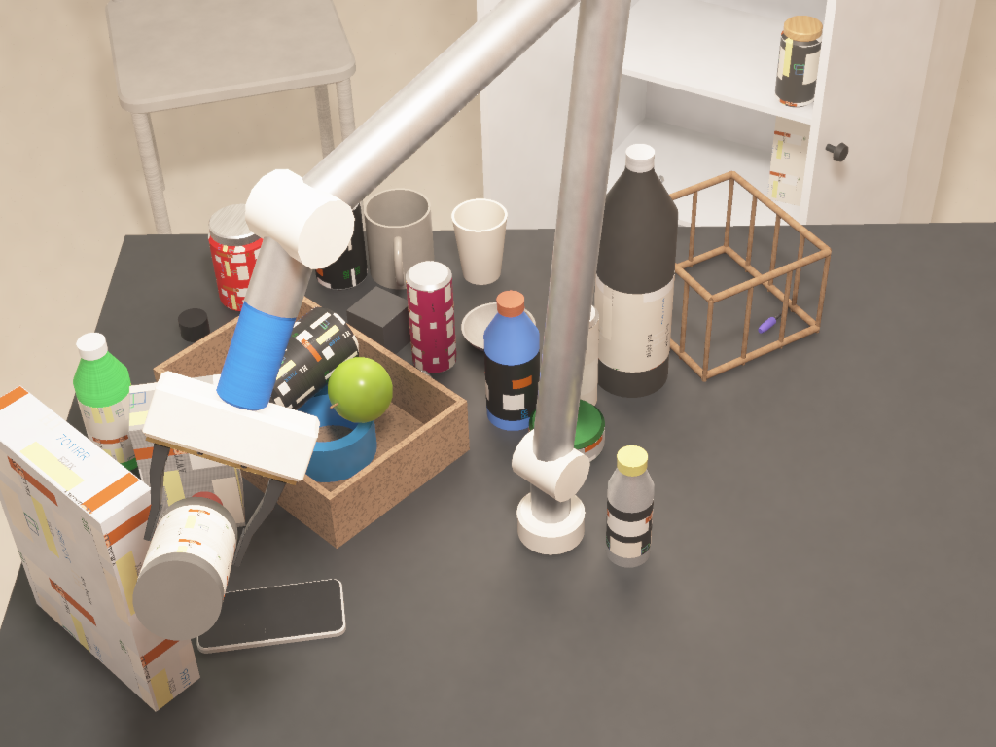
Q: the depth at the mug @ x=397, y=241?
A: 6.1 ft
Q: Camera-to-cap @ x=194, y=325 range?
A: 6.1 ft
Q: Say which is more distant from the camera: the surface at x=903, y=554 or the box @ x=85, y=544.
A: the surface at x=903, y=554
Q: the depth at the cube @ x=381, y=319?
A: 5.9 ft
Q: Give me the depth of the surface at x=52, y=128.
A: 11.6 ft
Q: I need to know which of the surface at x=957, y=542 and the surface at x=53, y=421 is farther from the camera.
A: the surface at x=957, y=542
Q: In this photo, does the surface at x=393, y=232 lie less than 9 ft from the point the shot was taken from?
A: yes
